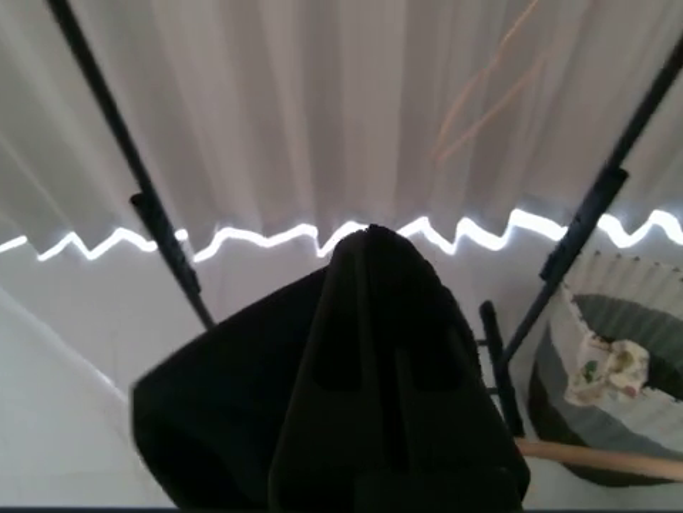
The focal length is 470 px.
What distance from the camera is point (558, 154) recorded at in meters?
1.330

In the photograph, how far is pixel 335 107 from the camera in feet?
3.816

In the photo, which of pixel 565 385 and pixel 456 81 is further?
pixel 456 81

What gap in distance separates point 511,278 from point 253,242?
2.723 ft

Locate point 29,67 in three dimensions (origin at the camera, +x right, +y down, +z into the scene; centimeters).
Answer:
(-70.7, -42.8, 101.9)

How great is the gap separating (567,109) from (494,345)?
0.652 meters

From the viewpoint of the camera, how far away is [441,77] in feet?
3.638

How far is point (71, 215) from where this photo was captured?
140.2cm

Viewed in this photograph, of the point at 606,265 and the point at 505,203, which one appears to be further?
the point at 505,203

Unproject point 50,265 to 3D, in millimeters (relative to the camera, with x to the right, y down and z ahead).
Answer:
(-951, 31, 1476)

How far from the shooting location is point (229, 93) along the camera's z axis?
1102mm

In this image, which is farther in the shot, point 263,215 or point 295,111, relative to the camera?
point 263,215

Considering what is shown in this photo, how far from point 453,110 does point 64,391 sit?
4.214ft

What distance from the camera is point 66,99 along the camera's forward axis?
1.090 meters

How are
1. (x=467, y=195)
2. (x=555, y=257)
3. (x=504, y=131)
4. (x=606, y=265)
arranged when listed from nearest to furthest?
(x=555, y=257) < (x=606, y=265) < (x=504, y=131) < (x=467, y=195)

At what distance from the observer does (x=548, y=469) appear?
3.640 feet

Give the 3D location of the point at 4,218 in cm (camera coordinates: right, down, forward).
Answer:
(-105.7, -11.8, 141.0)

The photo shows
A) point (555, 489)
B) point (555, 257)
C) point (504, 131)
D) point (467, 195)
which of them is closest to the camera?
point (555, 257)

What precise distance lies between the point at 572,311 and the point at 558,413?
0.964 ft

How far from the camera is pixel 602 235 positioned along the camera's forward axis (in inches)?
59.86

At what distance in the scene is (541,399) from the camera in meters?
1.090

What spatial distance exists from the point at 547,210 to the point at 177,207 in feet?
3.842

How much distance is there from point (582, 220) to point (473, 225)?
29.82 inches
